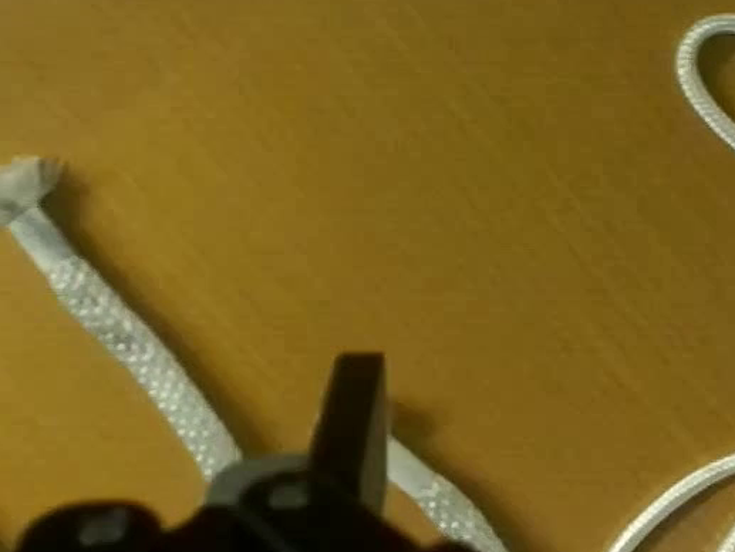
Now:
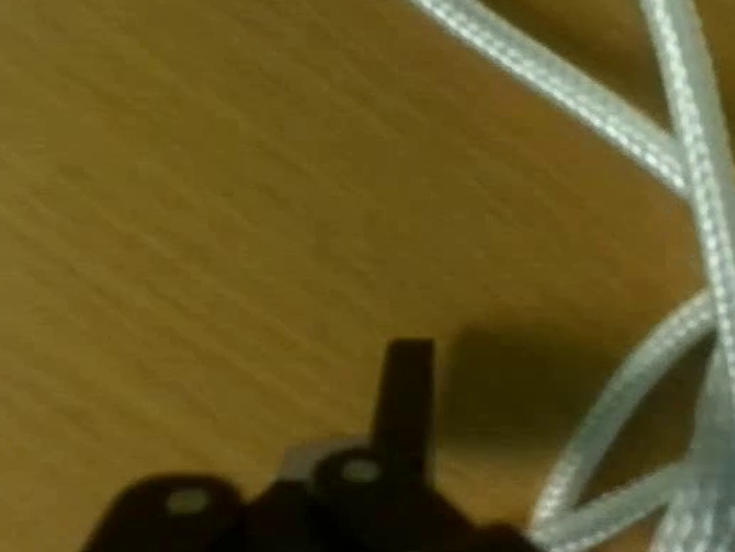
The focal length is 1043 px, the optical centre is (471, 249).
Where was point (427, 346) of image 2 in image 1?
on the gripper
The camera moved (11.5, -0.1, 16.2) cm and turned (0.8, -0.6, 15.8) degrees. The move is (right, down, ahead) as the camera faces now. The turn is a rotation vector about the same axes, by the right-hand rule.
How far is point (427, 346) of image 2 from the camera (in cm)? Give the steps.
Same point in image 1: it moves with the camera, so can't triangulate
Depth by eye ≈ 15.5 cm
